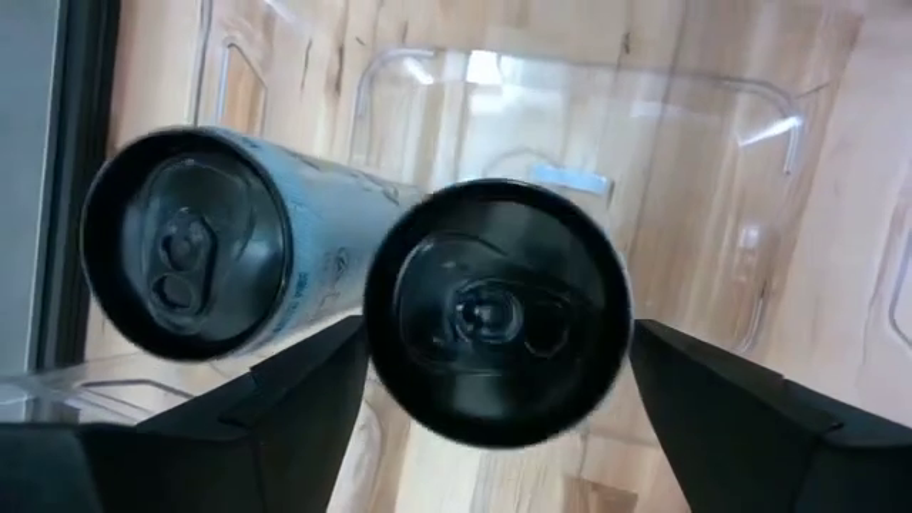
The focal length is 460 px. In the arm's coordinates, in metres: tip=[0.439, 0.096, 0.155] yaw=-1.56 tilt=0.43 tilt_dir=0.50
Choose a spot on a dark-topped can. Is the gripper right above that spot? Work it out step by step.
Dark-topped can: at (498, 317)
Spot straight below the gripper: (503, 341)
Offset right in the image ≈ 0.000 m
Offset up in the image ≈ 0.007 m
Image right, in the arm's axes = (cos(yaw), sin(yaw)) = (cos(-1.56), sin(-1.56)) = (0.011, -1.000)
Image up, in the arm's axes = (-sin(yaw), cos(yaw)) = (1.000, 0.011)
Move = offset right * image right + offset up * image up = 0.000 * (0.011, -1.000) + 0.007 * (1.000, 0.011) = (0.007, 0.000) m
New position = tip + move = (0.439, 0.096) + (0.007, 0.000) = (0.446, 0.096) m
Length of the move = sqrt(0.007^2 + 0.000^2) = 0.007 m
Lined up (within 0.02 m)? 0.007 < 0.02, so yes
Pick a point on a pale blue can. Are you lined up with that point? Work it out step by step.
Pale blue can: at (214, 244)
Spot straight below the gripper: (503, 341)
Offset right in the image ≈ -0.063 m
Offset up in the image ≈ 0.023 m
Image right, in the arm's axes = (cos(yaw), sin(yaw)) = (cos(-1.56), sin(-1.56)) = (0.011, -1.000)
Image up, in the arm's axes = (-sin(yaw), cos(yaw)) = (1.000, 0.011)
Move = offset right * image right + offset up * image up = -0.063 * (0.011, -1.000) + 0.023 * (1.000, 0.011) = (0.022, 0.063) m
New position = tip + move = (0.439, 0.096) + (0.022, 0.063) = (0.461, 0.159) m
Length of the move = sqrt(0.022^2 + 0.063^2) = 0.067 m
Lined up (within 0.02 m)? 0.067 >= 0.02, so no
